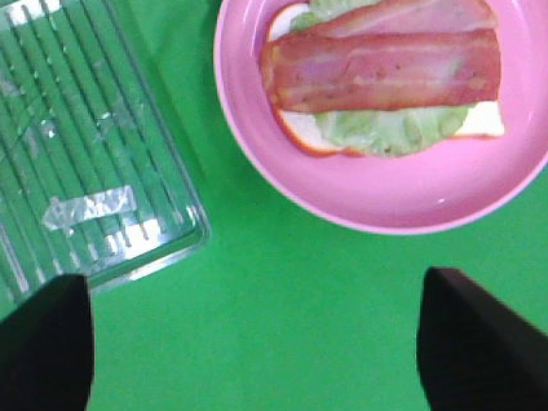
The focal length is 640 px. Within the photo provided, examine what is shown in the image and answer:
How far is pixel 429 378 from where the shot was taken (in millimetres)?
119

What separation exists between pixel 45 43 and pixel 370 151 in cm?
20.5

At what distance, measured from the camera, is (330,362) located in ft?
1.309

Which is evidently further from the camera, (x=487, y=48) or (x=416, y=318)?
(x=416, y=318)

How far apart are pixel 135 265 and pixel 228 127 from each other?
101 mm

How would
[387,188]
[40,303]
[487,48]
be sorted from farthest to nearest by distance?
[387,188] > [487,48] > [40,303]

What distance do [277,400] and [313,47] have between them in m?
0.211

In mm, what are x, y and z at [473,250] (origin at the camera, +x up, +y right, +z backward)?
(-27, 123, -402)

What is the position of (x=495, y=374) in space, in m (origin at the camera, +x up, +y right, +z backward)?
(-0.023, 0.031, -0.093)

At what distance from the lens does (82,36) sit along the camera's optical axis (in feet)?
1.238

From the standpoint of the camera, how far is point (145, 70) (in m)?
0.381

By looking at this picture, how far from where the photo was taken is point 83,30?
1.237 ft

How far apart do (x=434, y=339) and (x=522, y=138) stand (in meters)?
0.302

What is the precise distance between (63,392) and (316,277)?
29.7 cm

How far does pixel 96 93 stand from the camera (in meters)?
0.380

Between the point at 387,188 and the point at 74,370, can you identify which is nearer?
the point at 74,370

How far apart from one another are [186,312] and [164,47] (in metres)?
0.162

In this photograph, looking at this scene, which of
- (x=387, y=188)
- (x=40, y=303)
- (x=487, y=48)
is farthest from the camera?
(x=387, y=188)

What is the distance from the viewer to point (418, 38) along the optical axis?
361mm

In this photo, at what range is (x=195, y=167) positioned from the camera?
15.24 inches

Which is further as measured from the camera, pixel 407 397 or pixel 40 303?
pixel 407 397

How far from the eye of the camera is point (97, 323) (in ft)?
1.269

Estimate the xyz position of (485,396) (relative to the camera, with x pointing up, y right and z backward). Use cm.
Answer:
(-2.7, 3.1, -9.7)
